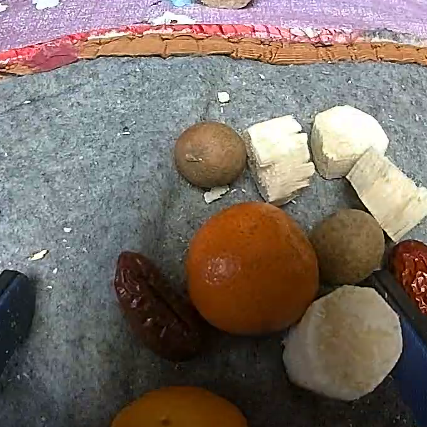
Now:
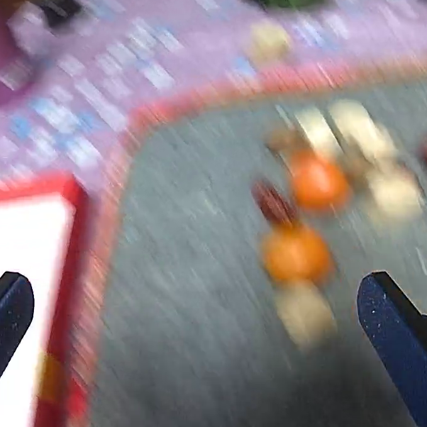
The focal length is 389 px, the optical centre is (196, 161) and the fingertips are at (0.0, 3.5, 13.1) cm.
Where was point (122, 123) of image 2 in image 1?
out of view
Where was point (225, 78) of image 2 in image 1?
[143, 11]
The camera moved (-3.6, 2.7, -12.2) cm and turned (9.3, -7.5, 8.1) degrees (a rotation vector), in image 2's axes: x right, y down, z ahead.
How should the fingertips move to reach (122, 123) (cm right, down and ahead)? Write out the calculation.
Same point in image 1: out of view, so can't triangulate
Depth by eye ≈ 32.0 cm
Right of the camera = (x - centre x) · depth / focal length = (122 - 196) · 32.0 / 389 = -6.1 cm
Down from the camera = (y - centre y) · depth / focal length = (123 - 161) · 32.0 / 389 = -3.1 cm
Offset = (right, down, depth) - fingertips = (-6.1, -3.1, 32.0) - (0.0, 3.5, 13.1) = (-6.1, -6.6, 18.9) cm
Would the fingertips close on that exact spot? no
